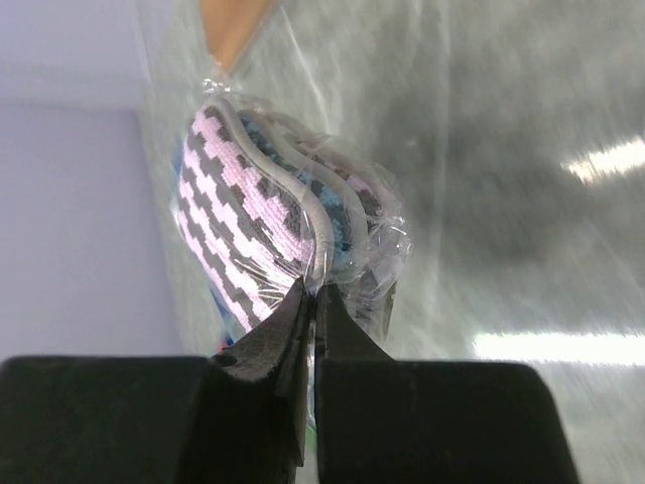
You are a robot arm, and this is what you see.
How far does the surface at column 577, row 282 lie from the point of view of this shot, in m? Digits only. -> 0.178
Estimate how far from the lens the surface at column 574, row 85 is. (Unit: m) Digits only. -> 0.169
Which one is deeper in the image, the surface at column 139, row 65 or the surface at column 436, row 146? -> surface at column 139, row 65
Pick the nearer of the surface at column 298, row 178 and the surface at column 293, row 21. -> surface at column 298, row 178
